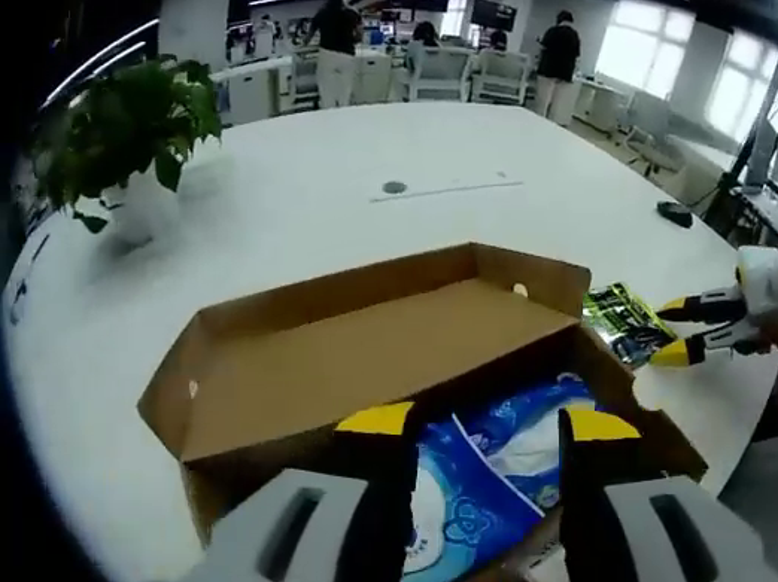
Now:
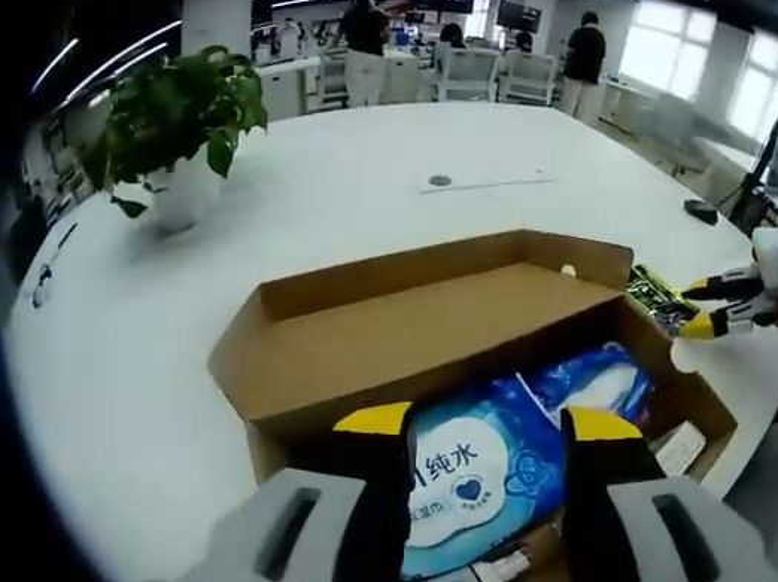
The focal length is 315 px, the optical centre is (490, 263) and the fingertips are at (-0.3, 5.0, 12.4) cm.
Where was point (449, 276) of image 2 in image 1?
[393, 296]
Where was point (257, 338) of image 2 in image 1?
[192, 371]
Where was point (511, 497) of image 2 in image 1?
[451, 544]
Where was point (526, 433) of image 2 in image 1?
[464, 480]
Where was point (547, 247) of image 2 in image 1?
[498, 264]
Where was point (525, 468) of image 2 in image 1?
[464, 515]
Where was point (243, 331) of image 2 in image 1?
[178, 364]
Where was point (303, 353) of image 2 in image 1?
[241, 386]
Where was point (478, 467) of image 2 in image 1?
[414, 513]
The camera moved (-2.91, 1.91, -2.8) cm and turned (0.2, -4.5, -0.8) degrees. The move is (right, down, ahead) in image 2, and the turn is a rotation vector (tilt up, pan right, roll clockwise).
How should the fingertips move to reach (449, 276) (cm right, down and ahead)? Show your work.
In image 1: (393, 296)
Lens distortion: too large to triangulate
Estimated depth ≈ 33.3 cm
Right of the camera = (x − centre x) × depth / focal length = (449 − 490) × 33.3 / 315 = -4.3 cm
Down from the camera = (y − centre y) × depth / focal length = (276 − 263) × 33.3 / 315 = 1.4 cm
From the fingertips = (right, down, depth) − fingertips = (-4.3, 1.4, 33.3) − (-0.3, 5.0, 12.4) = (-4.0, -3.6, 20.9) cm
Is that point where the fingertips would close? no
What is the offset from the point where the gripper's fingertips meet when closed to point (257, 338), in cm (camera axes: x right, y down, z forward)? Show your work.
In image 1: (192, 371)
Lens distortion: too large to triangulate
Estimated depth ≈ 19.5 cm
Right of the camera ≈ -18.6 cm
Down from the camera ≈ 6.0 cm
From the fingertips = (right, down, depth) − fingertips = (-18.6, 6.0, 19.5) − (-0.3, 5.0, 12.4) = (-18.3, 1.0, 7.1) cm
Is that point where the fingertips would close? no
